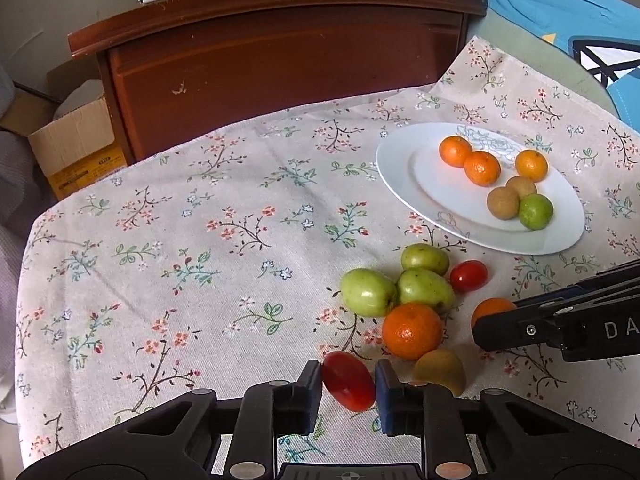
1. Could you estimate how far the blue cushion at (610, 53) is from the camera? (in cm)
24.1 centimeters
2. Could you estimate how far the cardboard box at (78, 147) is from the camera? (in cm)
33.7 centimeters
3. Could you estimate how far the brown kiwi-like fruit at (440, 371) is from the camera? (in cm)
16.2 centimeters
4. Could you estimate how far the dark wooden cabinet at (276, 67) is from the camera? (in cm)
31.6 centimeters
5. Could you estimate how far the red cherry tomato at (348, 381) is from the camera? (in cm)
14.5 centimeters
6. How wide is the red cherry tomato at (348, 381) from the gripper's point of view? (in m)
0.019 meters
